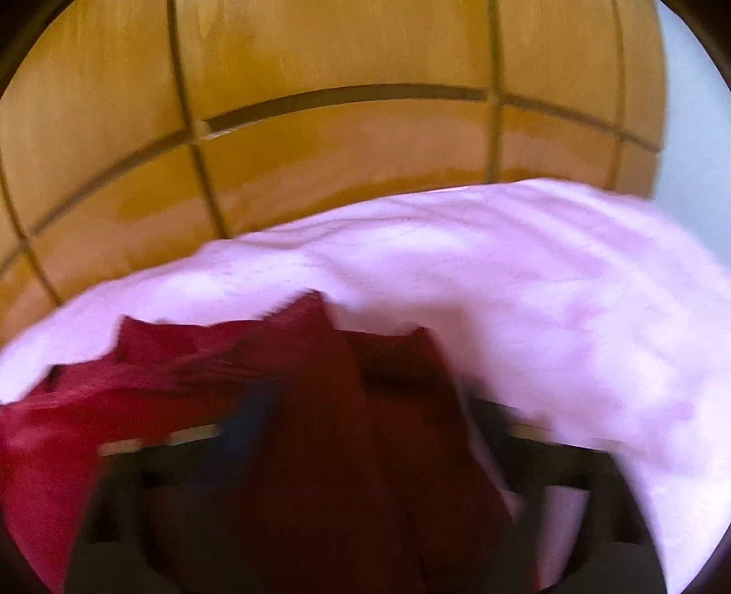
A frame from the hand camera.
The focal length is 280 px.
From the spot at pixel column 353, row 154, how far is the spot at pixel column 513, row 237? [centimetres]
20.9
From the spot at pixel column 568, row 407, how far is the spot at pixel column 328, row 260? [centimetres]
20.5
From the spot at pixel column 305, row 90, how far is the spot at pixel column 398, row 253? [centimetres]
21.7
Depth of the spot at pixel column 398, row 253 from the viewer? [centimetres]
23.6
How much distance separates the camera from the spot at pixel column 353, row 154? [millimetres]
310
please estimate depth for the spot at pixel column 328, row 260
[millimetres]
229
